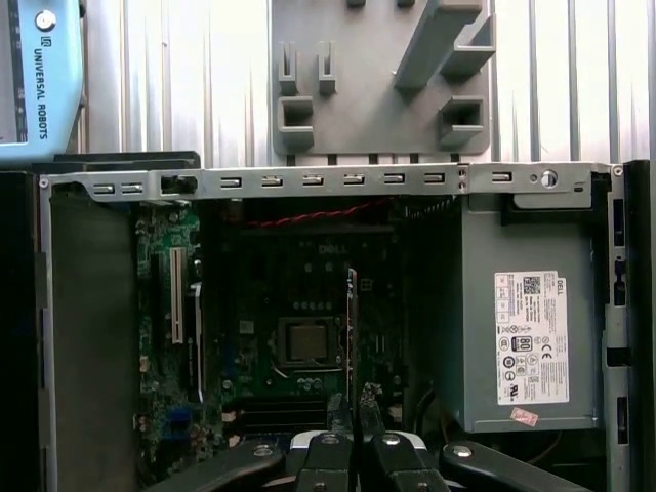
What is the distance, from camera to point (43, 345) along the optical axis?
22.3 centimetres

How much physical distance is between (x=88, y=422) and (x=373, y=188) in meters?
0.264

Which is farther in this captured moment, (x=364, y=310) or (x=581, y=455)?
(x=364, y=310)

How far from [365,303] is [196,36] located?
302mm

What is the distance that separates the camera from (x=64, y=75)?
0.352m

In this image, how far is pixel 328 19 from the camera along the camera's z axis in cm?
38.3

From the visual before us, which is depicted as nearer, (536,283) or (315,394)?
(536,283)

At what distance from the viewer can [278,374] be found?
37.3 cm

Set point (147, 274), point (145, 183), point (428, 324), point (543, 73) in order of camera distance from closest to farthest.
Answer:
point (145, 183), point (428, 324), point (147, 274), point (543, 73)

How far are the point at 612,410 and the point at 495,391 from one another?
0.064 meters

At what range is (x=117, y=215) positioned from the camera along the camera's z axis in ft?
1.139

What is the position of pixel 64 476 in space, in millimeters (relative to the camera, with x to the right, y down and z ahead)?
(-161, 138, 247)

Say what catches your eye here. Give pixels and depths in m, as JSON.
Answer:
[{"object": "grey power supply", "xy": [523, 309], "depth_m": 0.236}, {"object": "motherboard", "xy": [309, 249], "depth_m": 0.374}, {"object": "white label", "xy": [532, 332], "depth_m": 0.236}, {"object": "small red-and-white sticker", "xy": [525, 416], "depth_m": 0.235}]

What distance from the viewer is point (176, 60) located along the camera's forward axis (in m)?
0.387

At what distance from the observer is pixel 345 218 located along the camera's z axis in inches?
9.12

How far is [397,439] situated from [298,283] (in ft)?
0.877

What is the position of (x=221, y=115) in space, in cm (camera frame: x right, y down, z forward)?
(-10.0, -13.0, 38.8)

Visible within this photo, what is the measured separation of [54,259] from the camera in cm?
23.1
